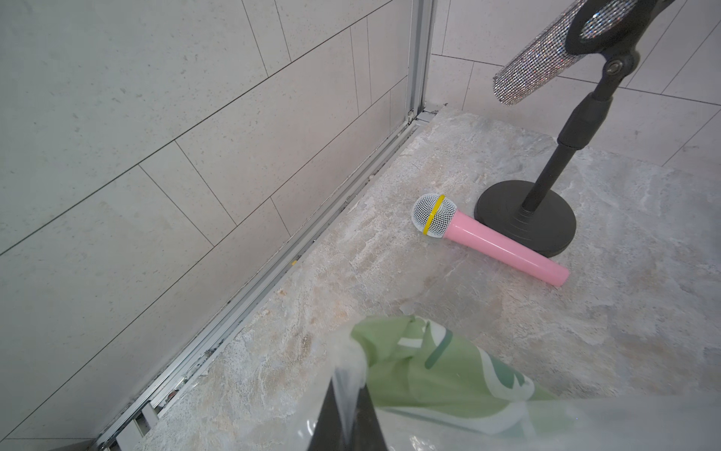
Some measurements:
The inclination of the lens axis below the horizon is 53 deg.
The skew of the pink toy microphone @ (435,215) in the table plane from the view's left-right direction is 25 deg.
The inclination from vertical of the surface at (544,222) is 84 deg.
